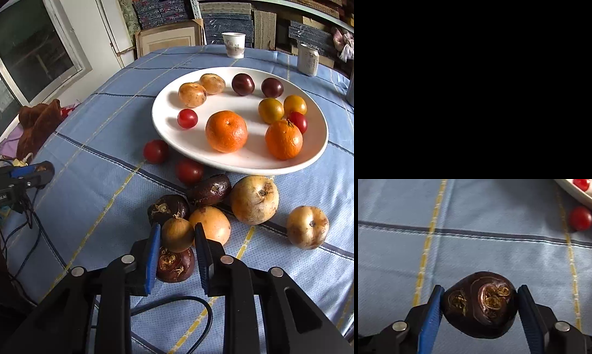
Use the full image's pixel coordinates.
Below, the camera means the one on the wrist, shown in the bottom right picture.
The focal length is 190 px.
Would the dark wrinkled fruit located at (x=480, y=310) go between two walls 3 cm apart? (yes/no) No.
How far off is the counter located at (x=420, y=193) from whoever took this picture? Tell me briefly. Roughly 22.6 cm from the viewpoint.
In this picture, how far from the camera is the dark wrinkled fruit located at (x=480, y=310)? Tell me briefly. 10.0 cm or so.
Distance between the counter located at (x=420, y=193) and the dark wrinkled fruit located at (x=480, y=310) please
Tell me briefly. Looks like 17.6 cm.
